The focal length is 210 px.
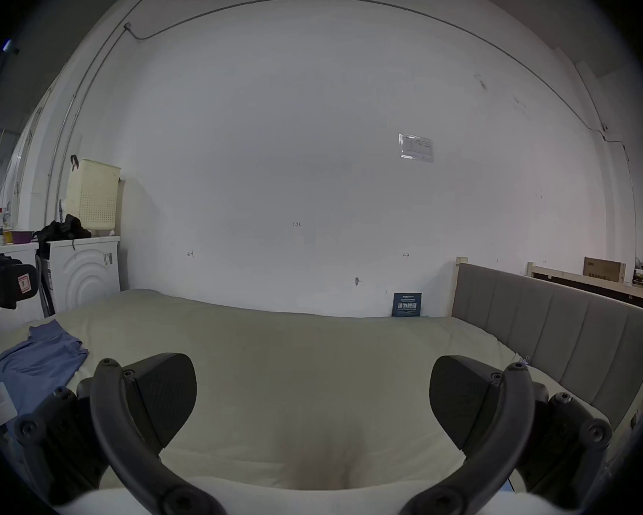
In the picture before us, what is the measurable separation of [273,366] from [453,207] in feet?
4.12

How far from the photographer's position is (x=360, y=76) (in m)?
1.00

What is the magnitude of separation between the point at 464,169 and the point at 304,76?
3.873 feet

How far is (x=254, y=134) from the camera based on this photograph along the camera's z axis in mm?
1038

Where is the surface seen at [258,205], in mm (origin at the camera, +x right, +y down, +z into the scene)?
(-342, -282, 1082)

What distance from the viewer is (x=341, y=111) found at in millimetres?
1032

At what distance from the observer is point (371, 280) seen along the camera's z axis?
3.703 feet

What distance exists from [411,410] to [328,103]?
143.5cm

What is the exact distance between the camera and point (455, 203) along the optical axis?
43.04 inches

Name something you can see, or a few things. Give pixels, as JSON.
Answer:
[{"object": "shirt", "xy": [43, 353]}, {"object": "pale laundry basket", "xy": [91, 194]}]

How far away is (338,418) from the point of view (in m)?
0.39

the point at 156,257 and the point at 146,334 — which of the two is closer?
the point at 146,334

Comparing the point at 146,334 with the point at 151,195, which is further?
the point at 151,195

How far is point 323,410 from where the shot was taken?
0.41m

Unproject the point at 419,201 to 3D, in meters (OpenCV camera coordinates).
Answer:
(0.564, -0.314, 1.092)

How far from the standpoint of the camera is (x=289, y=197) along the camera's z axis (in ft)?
3.54

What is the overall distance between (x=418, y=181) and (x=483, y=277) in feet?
2.08
